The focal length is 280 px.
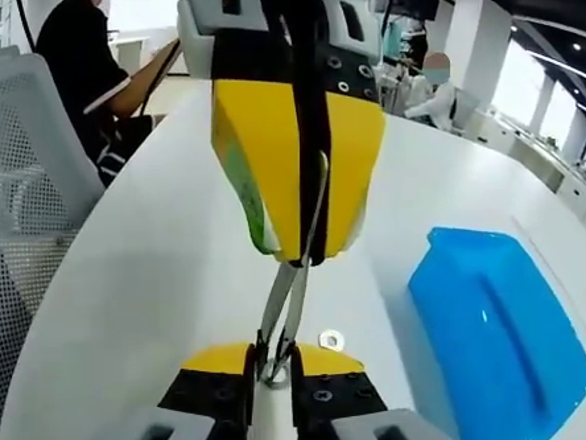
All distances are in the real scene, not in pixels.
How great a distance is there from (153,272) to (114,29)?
4.898 metres

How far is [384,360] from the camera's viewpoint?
0.500ft

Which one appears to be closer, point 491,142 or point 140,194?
point 140,194

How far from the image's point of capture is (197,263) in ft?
0.607

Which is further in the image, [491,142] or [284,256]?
[491,142]

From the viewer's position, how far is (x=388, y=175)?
1.218 feet

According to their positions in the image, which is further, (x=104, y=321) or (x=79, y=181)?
(x=79, y=181)

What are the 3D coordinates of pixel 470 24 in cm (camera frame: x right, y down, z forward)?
(264.9, -281.7, 269.4)

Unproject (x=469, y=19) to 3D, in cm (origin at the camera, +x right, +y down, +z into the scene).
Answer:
(265.7, -292.0, 268.3)

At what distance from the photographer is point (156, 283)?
0.163m

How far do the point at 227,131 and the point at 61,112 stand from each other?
226mm

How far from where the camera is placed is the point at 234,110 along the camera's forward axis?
0.063 meters

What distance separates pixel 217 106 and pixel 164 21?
15.399ft

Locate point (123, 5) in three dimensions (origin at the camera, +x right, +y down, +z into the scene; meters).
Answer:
(-2.564, -3.362, 2.774)

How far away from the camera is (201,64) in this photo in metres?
0.072

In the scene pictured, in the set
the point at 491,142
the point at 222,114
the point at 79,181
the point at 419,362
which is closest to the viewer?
the point at 222,114

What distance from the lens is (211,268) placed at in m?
0.184

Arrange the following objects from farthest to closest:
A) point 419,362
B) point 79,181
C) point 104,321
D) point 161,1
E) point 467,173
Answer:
point 161,1
point 467,173
point 79,181
point 419,362
point 104,321

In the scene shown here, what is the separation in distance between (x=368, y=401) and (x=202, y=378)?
51 mm

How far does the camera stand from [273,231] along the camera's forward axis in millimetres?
67

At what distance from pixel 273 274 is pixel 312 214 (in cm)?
12.8

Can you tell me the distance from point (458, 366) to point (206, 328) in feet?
0.519

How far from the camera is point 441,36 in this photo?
3371 millimetres
